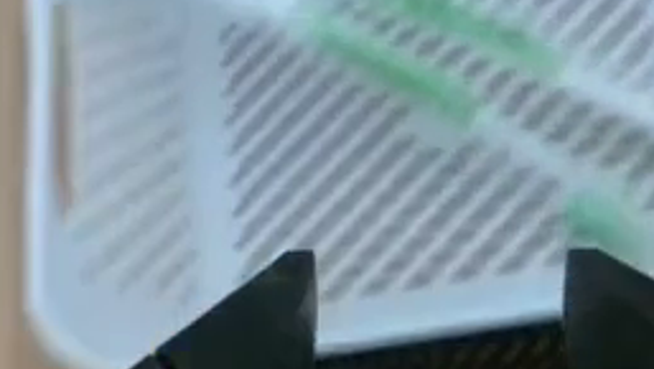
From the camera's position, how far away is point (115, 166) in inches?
9.35

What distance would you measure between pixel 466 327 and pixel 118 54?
0.457ft

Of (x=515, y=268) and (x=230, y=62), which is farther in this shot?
(x=230, y=62)

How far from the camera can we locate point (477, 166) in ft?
0.85

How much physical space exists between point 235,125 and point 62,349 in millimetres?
116

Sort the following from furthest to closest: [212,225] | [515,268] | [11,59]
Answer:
[11,59] → [212,225] → [515,268]

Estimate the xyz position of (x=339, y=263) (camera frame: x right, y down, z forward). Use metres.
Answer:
(0.004, 0.025, 0.263)

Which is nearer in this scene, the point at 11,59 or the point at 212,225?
the point at 212,225

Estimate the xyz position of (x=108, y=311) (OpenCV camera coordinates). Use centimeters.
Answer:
(-5.5, 3.2, 21.2)

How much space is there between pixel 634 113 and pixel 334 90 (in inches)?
3.85

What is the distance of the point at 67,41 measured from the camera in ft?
0.74

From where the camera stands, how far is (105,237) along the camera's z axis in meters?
0.22

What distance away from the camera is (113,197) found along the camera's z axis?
0.763ft

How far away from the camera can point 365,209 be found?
0.871 feet

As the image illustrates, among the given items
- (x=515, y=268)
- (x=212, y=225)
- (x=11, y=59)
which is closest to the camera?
(x=515, y=268)

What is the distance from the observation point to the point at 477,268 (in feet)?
0.82

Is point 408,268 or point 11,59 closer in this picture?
point 408,268

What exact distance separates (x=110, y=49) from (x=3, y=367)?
117 millimetres

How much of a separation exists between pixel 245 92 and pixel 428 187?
0.07 meters

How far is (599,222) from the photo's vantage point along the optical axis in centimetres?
24.4

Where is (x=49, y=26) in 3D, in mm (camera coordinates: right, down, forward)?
(-73, -42, 219)

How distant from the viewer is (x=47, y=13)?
0.720ft
